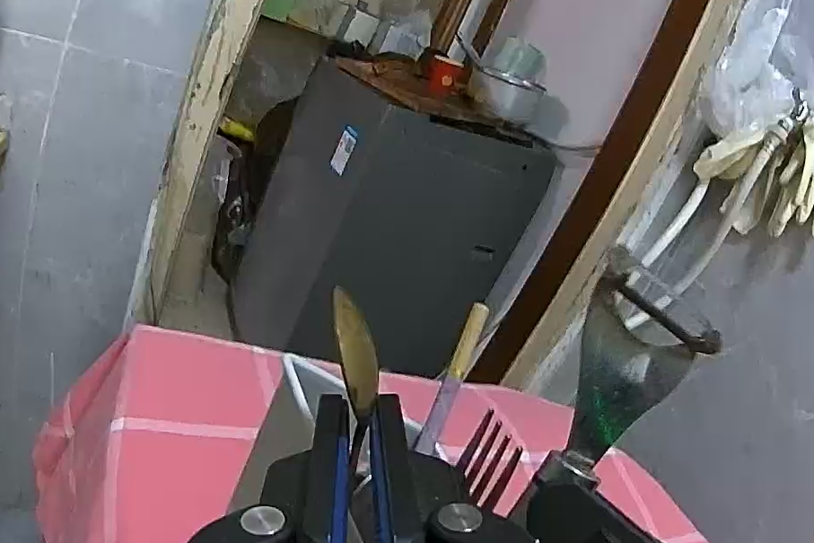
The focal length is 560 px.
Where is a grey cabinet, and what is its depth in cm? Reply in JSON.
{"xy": [402, 212], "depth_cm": 116.9}
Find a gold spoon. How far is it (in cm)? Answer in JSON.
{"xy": [354, 355], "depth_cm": 11.8}
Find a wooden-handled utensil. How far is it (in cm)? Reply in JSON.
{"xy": [457, 373], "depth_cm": 20.8}
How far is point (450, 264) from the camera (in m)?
1.30
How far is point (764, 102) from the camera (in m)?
0.67
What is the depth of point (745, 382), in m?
0.71
